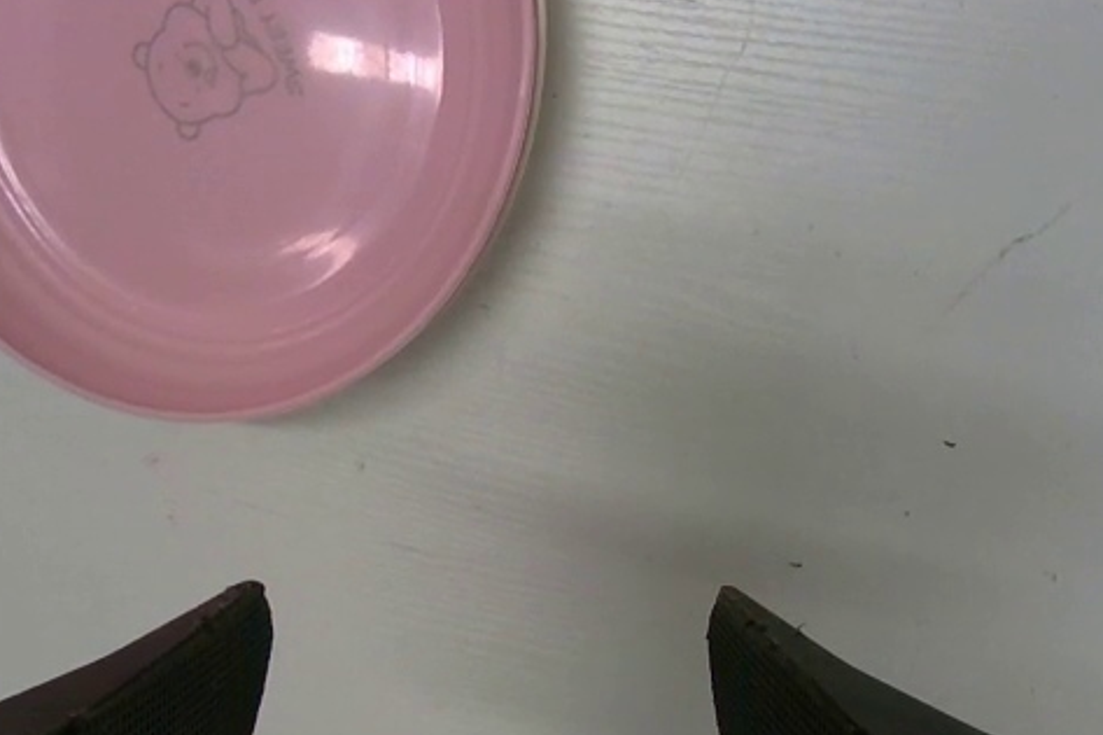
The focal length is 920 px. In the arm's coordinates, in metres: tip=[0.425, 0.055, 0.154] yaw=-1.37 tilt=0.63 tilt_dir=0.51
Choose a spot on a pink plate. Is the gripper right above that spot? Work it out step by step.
Pink plate: at (201, 164)
Spot straight below the gripper: (603, 428)
Error right in the image ≈ -0.126 m
Error up in the image ≈ 0.077 m
Image right, in the arm's axes = (cos(yaw), sin(yaw)) = (cos(-1.37), sin(-1.37)) = (0.199, -0.980)
Image up, in the arm's axes = (-sin(yaw), cos(yaw)) = (0.980, 0.199)
Move = error right × image right + error up × image up = -0.126 × (0.199, -0.980) + 0.077 × (0.980, 0.199) = (0.050, 0.139) m
Target = tip + move = (0.425, 0.055) + (0.050, 0.139) = (0.475, 0.194) m
Length of the move = √(0.050² + 0.139²) = 0.148 m
Lined up (within 0.02 m)? 0.148 ≥ 0.02, so no
